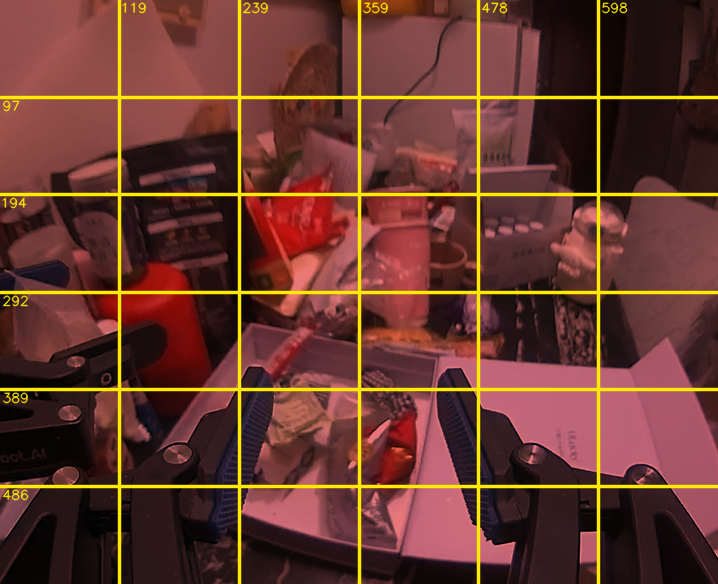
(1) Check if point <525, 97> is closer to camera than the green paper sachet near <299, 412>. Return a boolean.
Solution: False
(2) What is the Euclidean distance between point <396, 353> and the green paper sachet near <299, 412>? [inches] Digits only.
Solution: 5.2
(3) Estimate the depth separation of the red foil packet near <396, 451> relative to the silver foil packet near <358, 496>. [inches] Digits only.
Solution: 2.1
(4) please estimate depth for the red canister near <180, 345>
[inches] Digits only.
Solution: 14.6
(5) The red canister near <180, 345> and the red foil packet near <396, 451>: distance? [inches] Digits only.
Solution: 9.1
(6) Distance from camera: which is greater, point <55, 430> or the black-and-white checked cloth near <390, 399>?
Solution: black-and-white checked cloth near <390, 399>
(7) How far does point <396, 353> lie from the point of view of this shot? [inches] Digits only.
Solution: 16.9
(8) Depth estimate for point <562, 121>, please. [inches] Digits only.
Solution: 124.6
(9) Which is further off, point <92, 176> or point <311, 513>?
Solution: point <311, 513>
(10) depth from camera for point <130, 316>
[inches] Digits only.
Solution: 12.8
